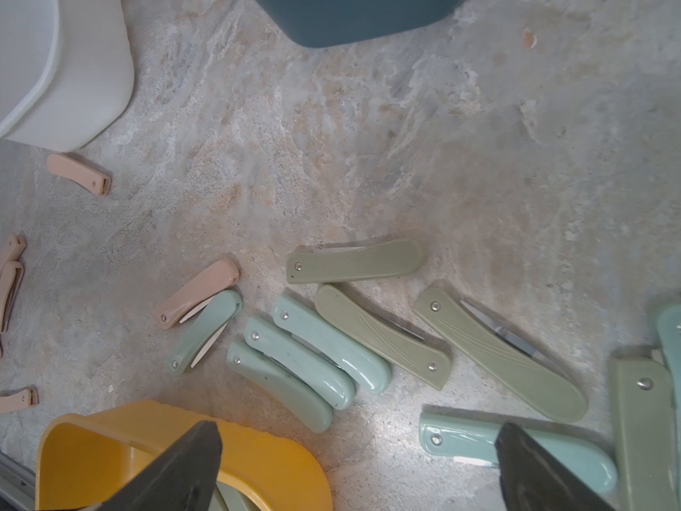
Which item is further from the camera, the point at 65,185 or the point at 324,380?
the point at 65,185

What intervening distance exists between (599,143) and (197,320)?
0.986 ft

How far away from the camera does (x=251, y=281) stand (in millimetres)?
239

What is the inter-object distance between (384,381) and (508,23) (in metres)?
0.216

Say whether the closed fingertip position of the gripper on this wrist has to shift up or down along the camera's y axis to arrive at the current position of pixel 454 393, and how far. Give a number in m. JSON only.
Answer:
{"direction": "down", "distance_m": 0.026}

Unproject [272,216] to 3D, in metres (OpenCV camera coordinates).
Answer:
(-0.054, -0.028, 0.233)

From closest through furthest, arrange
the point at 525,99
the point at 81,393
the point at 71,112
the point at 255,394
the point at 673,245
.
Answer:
the point at 673,245 < the point at 525,99 < the point at 255,394 < the point at 71,112 < the point at 81,393

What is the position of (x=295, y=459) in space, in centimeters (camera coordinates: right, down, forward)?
(-3.1, 13.0, 19.2)

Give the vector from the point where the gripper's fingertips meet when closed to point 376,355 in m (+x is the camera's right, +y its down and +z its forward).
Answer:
(0.018, 0.007, 0.095)

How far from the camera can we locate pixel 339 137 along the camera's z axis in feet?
0.694

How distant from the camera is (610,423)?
0.139 m

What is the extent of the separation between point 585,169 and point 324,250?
162 mm

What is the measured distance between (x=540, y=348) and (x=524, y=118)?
0.406 feet

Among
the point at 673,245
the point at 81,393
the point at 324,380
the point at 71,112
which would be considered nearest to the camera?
the point at 673,245

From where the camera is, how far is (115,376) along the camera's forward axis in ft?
1.014

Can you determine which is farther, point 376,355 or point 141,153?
point 141,153

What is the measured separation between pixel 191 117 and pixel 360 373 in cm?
25.5

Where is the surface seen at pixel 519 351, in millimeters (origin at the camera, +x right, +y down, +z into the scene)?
(100, 50, 153)

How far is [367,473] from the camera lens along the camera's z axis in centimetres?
19.3

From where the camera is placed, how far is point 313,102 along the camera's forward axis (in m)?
0.221

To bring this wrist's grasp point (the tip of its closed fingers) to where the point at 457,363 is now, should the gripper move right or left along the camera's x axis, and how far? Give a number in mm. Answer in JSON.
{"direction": "right", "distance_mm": 68}

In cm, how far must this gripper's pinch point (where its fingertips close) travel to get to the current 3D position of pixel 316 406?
11.9

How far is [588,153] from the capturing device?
0.493 feet

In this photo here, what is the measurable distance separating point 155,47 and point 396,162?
271mm

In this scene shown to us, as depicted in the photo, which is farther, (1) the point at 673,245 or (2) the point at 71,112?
(2) the point at 71,112

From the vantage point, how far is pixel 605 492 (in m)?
0.134

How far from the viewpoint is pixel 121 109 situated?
30.4 cm
